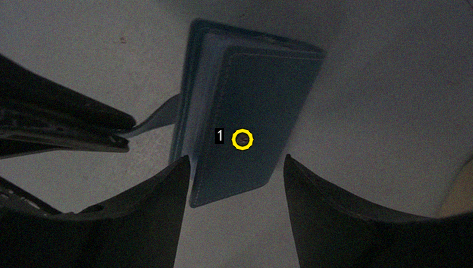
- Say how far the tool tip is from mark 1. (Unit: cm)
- ~1.8 centimeters.
